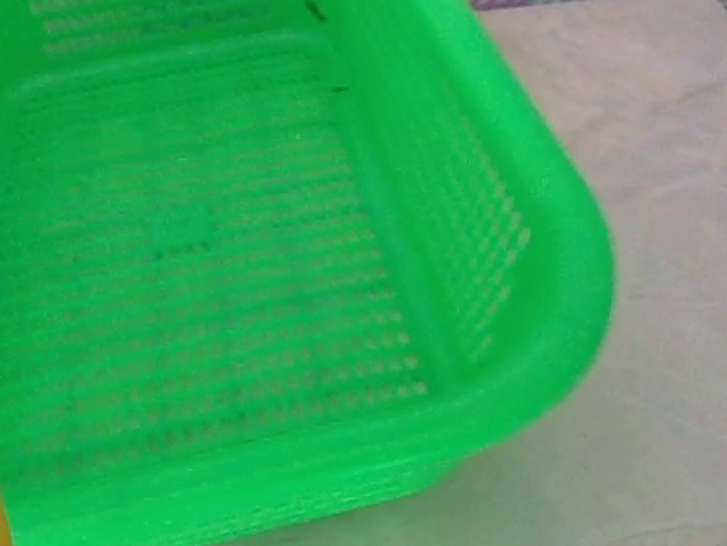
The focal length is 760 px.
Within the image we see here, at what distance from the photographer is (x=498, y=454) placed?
0.27m

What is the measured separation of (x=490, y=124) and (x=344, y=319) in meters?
0.10

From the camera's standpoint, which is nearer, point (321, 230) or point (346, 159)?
point (321, 230)

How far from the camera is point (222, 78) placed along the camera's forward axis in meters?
0.43

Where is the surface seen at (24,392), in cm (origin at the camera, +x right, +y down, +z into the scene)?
(-13.1, 4.6, 29.5)

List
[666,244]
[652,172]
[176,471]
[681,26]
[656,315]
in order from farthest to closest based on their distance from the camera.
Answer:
[681,26] → [652,172] → [666,244] → [656,315] → [176,471]

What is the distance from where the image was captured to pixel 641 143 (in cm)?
37.4

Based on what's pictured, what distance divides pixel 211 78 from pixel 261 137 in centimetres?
6.8

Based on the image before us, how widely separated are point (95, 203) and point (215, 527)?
7.98 inches

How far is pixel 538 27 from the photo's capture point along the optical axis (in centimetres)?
45.2

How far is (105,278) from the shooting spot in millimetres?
332

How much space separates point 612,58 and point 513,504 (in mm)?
277

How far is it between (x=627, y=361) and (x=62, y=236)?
0.25m

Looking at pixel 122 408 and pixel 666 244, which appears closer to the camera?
pixel 122 408

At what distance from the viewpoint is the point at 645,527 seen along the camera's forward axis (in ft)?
0.82

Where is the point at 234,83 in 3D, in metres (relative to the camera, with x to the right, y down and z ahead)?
(-0.073, -0.107, 0.424)

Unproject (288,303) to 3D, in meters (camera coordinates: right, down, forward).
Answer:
(-0.031, 0.012, 0.315)

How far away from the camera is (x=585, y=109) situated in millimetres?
396

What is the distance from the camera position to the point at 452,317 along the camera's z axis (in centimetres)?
28.7

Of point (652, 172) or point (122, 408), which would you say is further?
point (652, 172)

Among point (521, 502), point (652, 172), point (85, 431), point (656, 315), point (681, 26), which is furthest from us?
point (681, 26)

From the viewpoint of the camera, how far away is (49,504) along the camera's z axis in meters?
0.16

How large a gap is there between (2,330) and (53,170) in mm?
102
